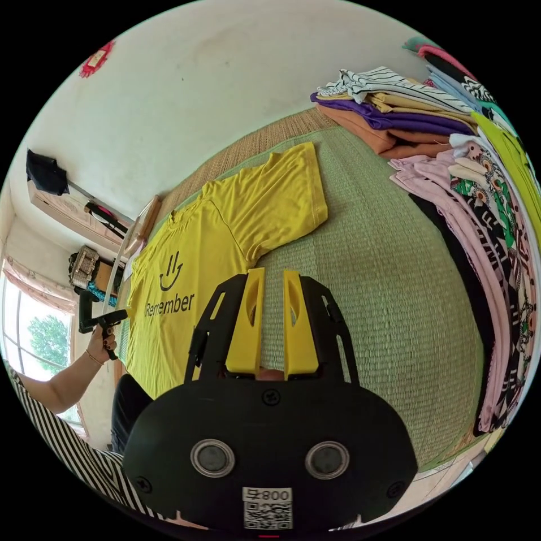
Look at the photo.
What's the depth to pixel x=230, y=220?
Approximately 407 mm.

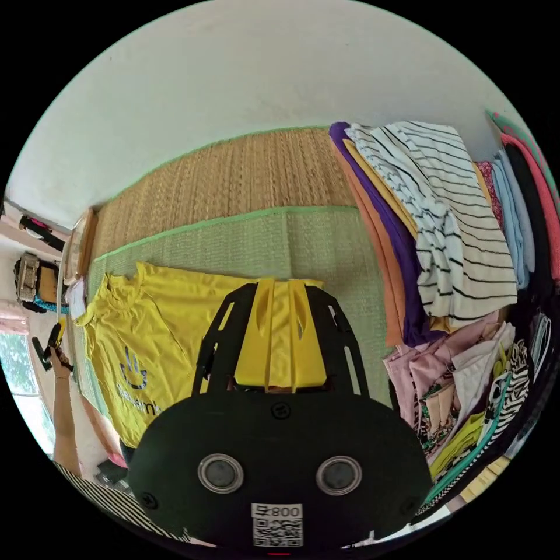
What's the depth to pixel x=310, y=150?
Approximately 362 mm.

